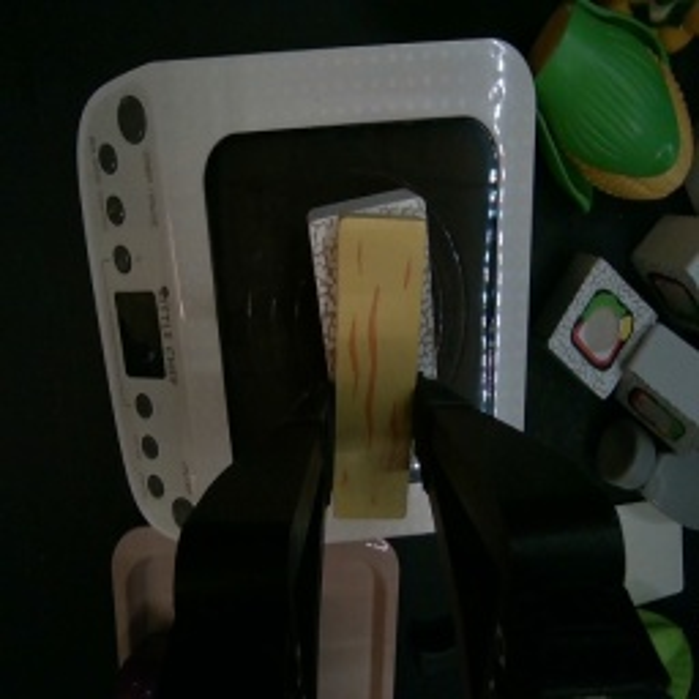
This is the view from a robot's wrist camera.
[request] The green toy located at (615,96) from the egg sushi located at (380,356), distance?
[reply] about 0.119 meters
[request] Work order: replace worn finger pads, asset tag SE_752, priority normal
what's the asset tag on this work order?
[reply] The asset tag is SE_752.
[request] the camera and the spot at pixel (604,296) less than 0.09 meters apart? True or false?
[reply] false
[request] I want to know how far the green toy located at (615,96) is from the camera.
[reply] about 0.157 meters
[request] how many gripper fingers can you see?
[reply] Two
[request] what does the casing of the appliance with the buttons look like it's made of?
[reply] It looks like it's made of white plastic.
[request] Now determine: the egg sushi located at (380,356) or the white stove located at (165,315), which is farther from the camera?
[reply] the white stove
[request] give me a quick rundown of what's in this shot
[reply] A black gripper holds a yellow block with orange streaks over a white toy cooktop, with a pink tray below and toy food pieces off to the right.
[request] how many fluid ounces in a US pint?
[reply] 16 fluid ounces
